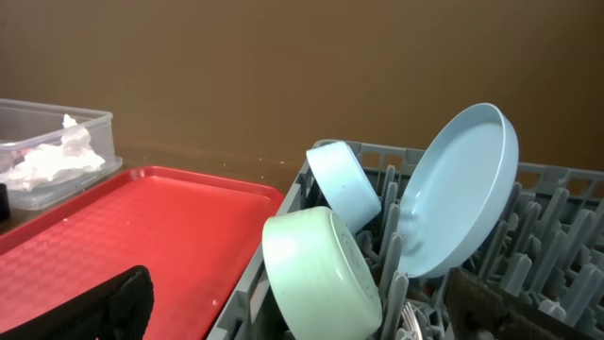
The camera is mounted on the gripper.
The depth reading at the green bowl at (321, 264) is 20 centimeters.
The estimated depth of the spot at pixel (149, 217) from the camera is 44 centimeters.
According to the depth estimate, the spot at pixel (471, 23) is 49 centimeters from the camera.
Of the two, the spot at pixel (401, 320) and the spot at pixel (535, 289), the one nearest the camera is the spot at pixel (401, 320).
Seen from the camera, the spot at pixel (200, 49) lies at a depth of 61 centimeters.
